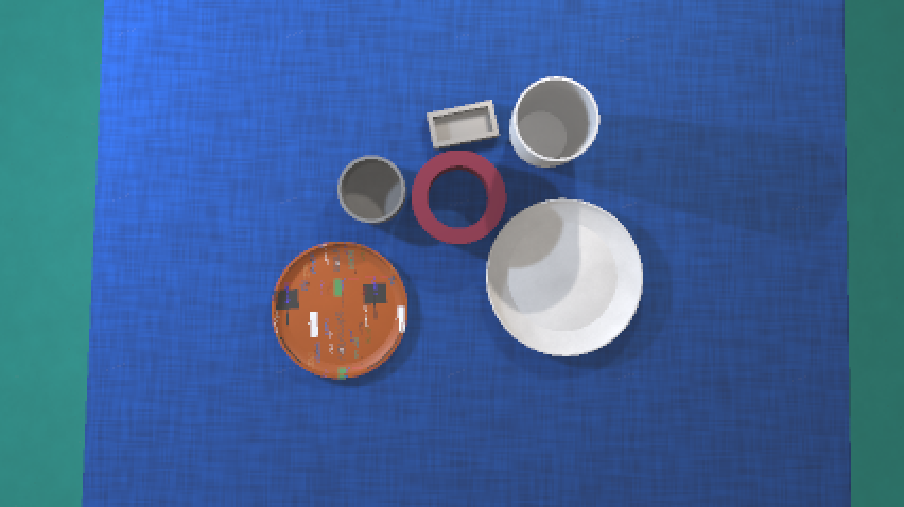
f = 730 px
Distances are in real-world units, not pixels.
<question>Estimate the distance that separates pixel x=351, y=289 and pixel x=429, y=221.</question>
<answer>Approx. 14 centimeters</answer>
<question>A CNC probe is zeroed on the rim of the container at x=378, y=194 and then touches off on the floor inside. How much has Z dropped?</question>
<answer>Approx. 4 centimeters</answer>
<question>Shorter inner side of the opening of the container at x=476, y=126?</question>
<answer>Approx. 3 centimeters</answer>
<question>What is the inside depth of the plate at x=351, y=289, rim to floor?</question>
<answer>Approx. 1 centimeter</answer>
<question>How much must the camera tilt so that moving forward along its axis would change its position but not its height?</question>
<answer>Approx. 89°</answer>
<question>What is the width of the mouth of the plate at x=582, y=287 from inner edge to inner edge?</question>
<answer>Approx. 19 centimeters</answer>
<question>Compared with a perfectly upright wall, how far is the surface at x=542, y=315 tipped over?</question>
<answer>Approx. 89°</answer>
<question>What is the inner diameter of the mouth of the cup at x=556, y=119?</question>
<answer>Approx. 9 centimeters</answer>
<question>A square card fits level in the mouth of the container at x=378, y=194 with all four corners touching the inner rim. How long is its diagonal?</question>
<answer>Approx. 7 centimeters</answer>
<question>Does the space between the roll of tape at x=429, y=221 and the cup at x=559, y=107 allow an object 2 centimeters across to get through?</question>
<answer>Yes</answer>
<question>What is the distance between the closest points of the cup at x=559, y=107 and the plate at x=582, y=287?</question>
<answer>Approx. 4 centimeters</answer>
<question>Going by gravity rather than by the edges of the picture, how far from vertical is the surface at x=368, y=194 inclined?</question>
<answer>Approx. 90°</answer>
